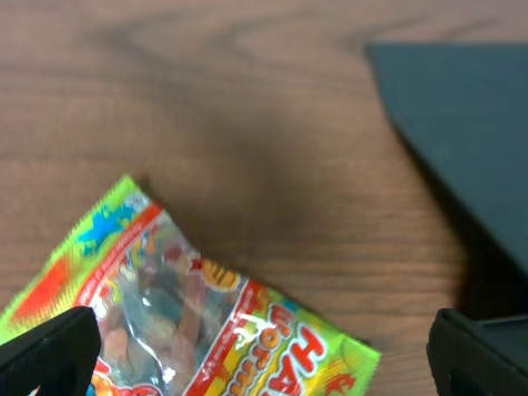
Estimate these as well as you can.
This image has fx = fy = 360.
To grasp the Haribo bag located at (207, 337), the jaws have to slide left.
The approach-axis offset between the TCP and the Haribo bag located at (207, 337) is 65 mm.
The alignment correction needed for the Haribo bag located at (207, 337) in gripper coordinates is 27 mm to the left and 74 mm down.
